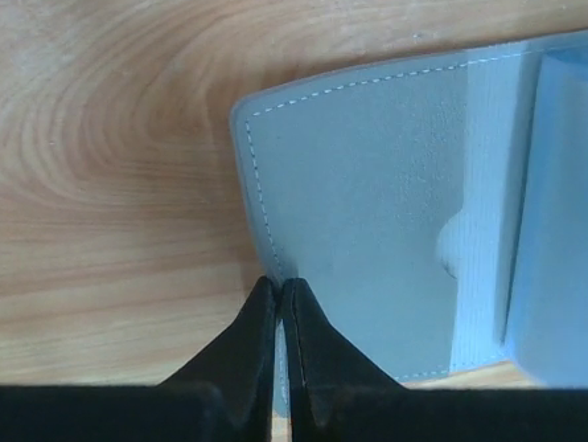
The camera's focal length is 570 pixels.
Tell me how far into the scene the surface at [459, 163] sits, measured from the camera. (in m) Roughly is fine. Approximately 0.15 meters
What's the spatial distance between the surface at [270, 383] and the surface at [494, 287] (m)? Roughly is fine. Approximately 0.11 meters
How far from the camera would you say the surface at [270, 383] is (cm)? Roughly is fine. Approximately 8 centimeters
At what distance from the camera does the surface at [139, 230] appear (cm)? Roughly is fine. Approximately 15 centimeters
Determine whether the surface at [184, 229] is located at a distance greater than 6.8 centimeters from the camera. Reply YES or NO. YES
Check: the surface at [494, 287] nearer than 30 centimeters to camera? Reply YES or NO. YES
